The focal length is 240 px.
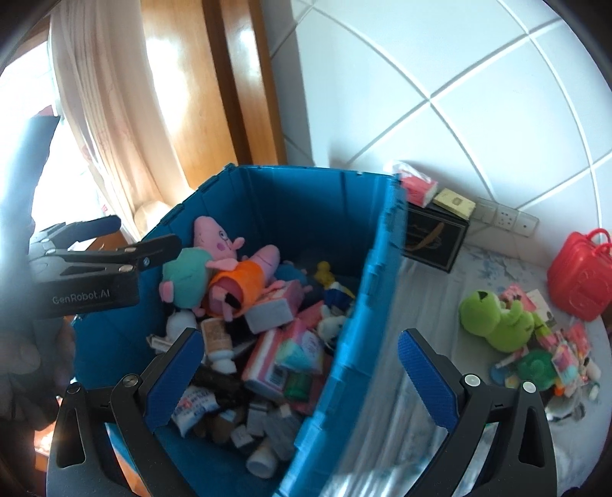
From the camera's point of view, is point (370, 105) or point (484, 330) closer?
point (484, 330)

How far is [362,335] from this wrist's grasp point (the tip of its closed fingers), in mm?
86

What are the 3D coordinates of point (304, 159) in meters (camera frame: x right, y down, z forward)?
(0.006, -0.318, 0.702)

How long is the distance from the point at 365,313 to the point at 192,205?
1.185ft

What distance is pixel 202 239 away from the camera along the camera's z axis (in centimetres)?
39.3

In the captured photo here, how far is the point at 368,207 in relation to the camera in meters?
0.459

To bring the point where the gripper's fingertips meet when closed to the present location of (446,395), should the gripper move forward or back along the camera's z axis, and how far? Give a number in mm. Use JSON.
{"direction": "back", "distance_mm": 70}

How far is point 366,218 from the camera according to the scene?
47.7cm

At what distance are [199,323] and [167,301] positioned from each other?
7.7 centimetres

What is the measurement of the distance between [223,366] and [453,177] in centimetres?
72.4

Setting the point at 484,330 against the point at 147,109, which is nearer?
the point at 484,330

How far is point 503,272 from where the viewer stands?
545 mm

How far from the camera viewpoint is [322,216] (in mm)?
515

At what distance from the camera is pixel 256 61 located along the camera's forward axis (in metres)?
0.424

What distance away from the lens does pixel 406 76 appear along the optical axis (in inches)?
16.58

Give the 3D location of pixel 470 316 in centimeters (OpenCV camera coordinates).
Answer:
(35.8, 12.3, 39.8)

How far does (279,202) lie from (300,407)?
425 mm

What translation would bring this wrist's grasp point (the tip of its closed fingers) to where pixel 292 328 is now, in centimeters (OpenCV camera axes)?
(-1.8, 7.8, 24.5)

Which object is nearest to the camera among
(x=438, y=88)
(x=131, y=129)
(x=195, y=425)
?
(x=195, y=425)

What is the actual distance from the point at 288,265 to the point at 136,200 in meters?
1.127

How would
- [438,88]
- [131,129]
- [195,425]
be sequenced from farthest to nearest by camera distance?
1. [131,129]
2. [438,88]
3. [195,425]

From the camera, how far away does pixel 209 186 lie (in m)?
0.435

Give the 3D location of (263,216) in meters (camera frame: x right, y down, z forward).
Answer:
(-0.098, -0.107, 0.573)

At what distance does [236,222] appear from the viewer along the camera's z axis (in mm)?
523

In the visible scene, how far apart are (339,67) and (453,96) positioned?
30.6cm

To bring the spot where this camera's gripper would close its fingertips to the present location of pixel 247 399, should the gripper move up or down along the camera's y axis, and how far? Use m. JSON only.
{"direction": "down", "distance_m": 0.195}

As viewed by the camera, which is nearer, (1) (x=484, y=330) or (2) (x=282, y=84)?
(1) (x=484, y=330)
